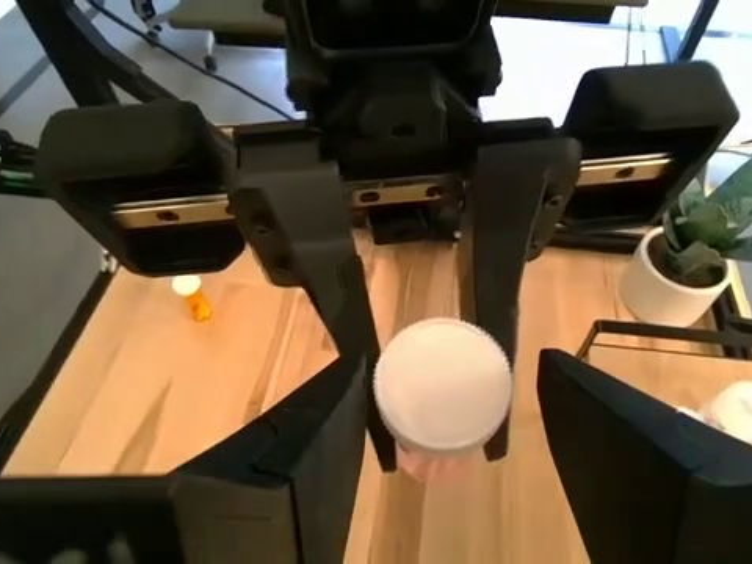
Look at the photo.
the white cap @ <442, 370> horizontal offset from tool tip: Left by 4 millimetres.
